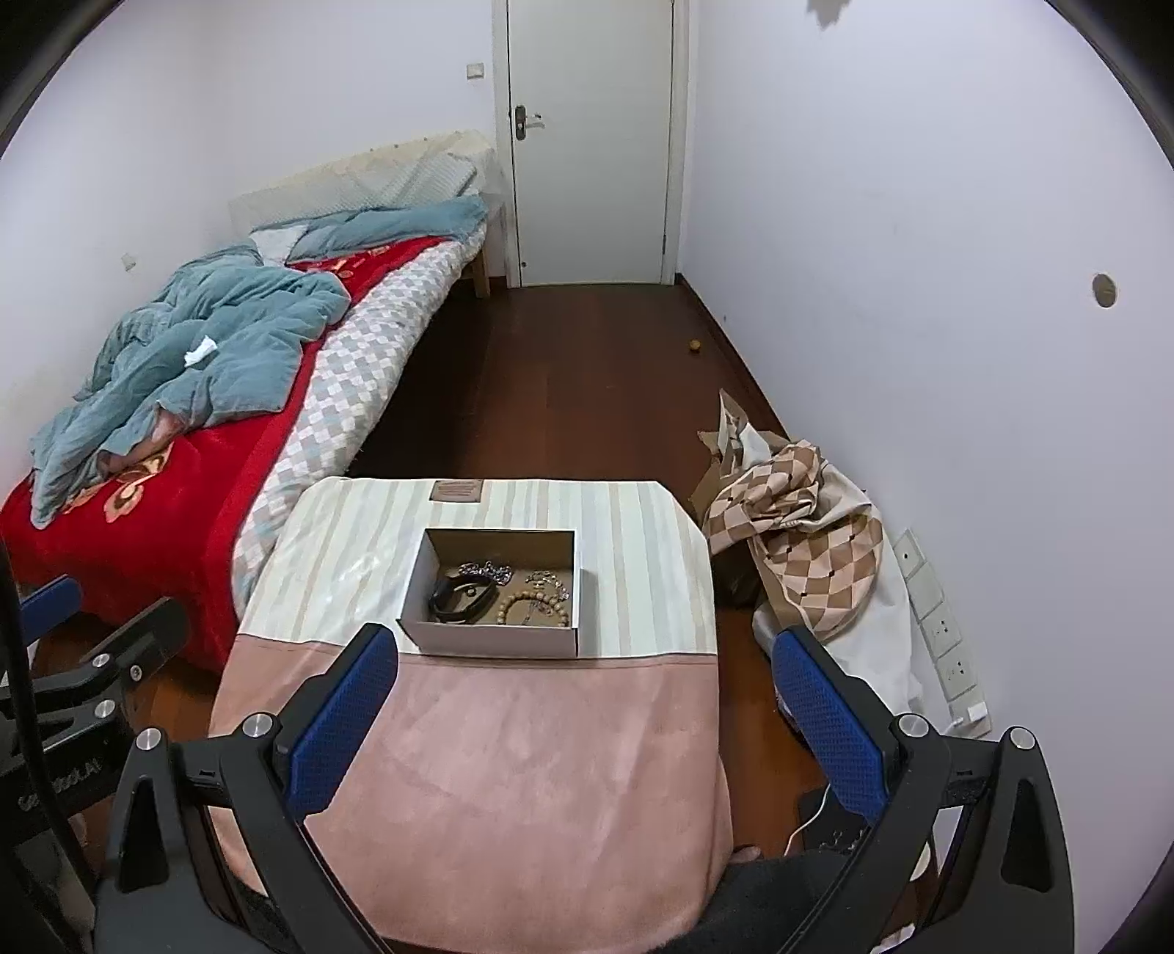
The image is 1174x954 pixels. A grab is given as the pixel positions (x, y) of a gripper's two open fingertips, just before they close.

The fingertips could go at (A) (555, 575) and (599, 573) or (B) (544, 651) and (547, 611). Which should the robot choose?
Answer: A

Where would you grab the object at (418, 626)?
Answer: [[465, 663], [489, 617]]

